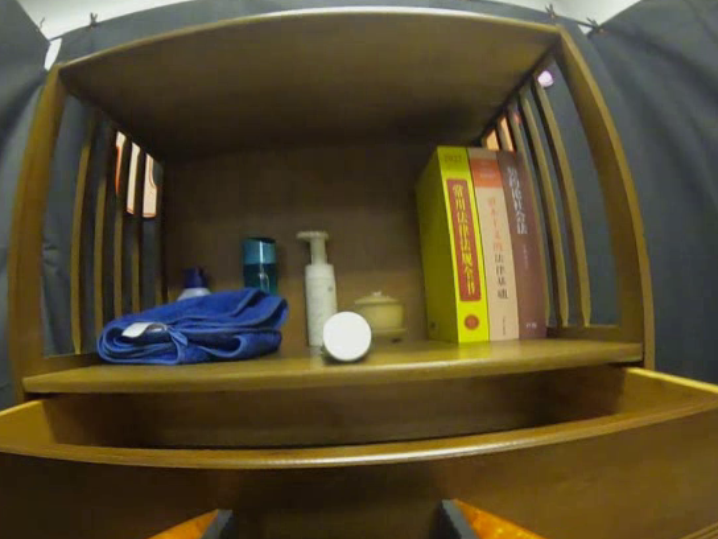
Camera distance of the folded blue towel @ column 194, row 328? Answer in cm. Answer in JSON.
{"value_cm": 41.8}
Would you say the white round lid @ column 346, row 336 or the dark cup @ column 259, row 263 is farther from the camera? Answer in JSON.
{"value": "dark cup"}
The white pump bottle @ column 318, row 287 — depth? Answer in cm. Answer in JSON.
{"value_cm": 62.0}
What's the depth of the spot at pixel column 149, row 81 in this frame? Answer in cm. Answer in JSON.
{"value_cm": 43.2}
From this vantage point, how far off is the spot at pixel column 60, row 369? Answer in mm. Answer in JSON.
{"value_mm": 348}
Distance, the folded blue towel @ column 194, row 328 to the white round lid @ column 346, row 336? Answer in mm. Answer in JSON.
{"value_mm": 164}
